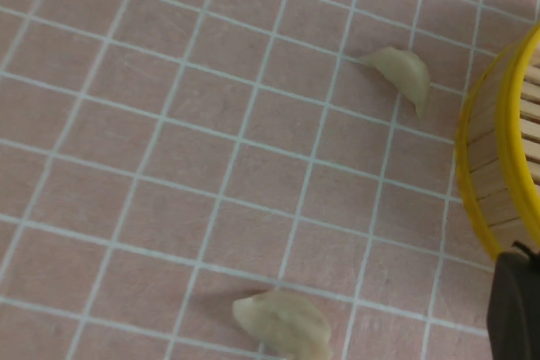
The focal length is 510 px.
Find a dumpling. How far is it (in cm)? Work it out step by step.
Pixel: (286, 323)
Endpoints: (239, 324), (329, 324)
Apparent span = 329 - 239 = 90 px
Real span ~ 5.5 cm
Distance = focal length * real span / apparent span = 510 * 5.5 / 90 = 31.2 cm
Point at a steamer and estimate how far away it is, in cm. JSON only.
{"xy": [505, 139], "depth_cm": 30.0}
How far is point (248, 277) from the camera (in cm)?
31.2
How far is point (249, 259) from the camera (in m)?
0.315
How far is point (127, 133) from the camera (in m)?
0.321
